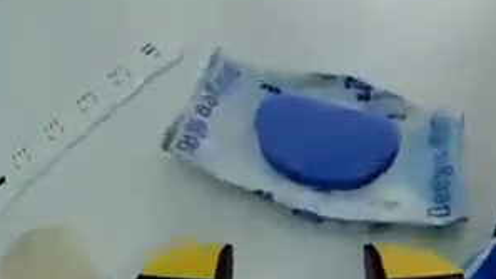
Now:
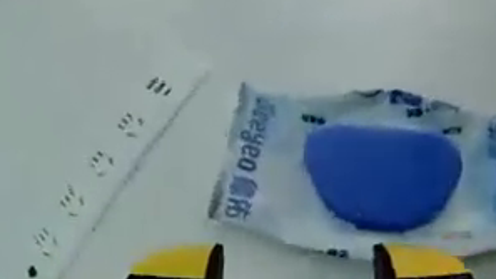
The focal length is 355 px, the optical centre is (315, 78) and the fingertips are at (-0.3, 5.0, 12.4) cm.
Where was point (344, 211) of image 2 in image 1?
[281, 164]
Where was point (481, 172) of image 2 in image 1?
[418, 156]
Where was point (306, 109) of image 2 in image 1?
[266, 80]
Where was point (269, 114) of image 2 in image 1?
[234, 77]
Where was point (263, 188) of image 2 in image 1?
[213, 131]
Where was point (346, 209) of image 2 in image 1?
[283, 163]
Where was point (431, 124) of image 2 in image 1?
[378, 109]
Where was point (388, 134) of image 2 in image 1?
[335, 110]
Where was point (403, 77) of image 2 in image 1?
[362, 70]
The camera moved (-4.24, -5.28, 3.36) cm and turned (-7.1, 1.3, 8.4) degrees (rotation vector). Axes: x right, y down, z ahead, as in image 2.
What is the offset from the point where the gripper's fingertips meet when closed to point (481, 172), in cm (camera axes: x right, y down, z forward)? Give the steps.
Match in image 1: (418, 156)
Lens distortion: too large to triangulate
Estimated depth ≈ 22.9 cm
Right of the camera ≈ 11.9 cm
Down from the camera ≈ 6.8 cm
From the fingertips = (right, down, depth) - fingertips = (11.9, 6.8, 22.9) - (-0.3, 5.0, 12.4) = (12.2, 1.8, 10.5) cm
Is that point where the fingertips would close? no
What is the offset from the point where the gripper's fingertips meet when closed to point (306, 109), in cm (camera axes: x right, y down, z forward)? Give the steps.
Match in image 1: (266, 80)
Lens distortion: small
Corrected for the turn = (266, 80) rotated by (7.1, -1.3, -8.4) degrees = (255, 44)
Parallax in y = 44 - 109 = -65 px
Pixels from centre = 44 - 78 = -34 px
Depth = (focal length * move down - pixels from centre * move ahead) / parallax = (355 * (-5.28) - (-34) * 3.36) / (-65) = (-1874.4 - (-114.24)) / (-65) = -1760.16 / (-65) = 27.1 cm
Right of the camera = (x - centre x) * depth / focal length = (306 - 315) * 27.1 / 355 = -0.7 cm
Down from the camera = (y - centre y) * depth / focal length = (109 - 78) * 27.1 / 355 = 2.4 cm
From the fingertips = (right, down, depth) - fingertips = (-0.7, 2.4, 27.1) - (-0.3, 5.0, 12.4) = (-0.4, -2.6, 14.7) cm
Is that point where the fingertips would close? no
